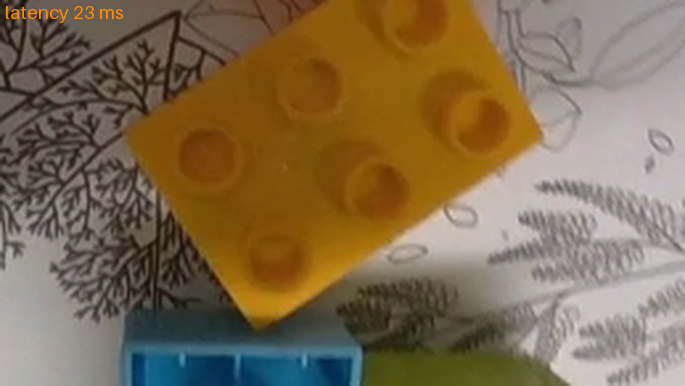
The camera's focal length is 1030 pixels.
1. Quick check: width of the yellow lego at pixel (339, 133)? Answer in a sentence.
From the image, the width of the yellow lego at pixel (339, 133) is estimated at 3.1 cm.
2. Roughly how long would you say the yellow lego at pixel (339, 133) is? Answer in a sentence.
A ruler laid along the yellow lego at pixel (339, 133) would read about 4.8 cm.
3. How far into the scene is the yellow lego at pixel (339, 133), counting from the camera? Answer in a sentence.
From where the picture was taken, the yellow lego at pixel (339, 133) is about 13.5 cm away.
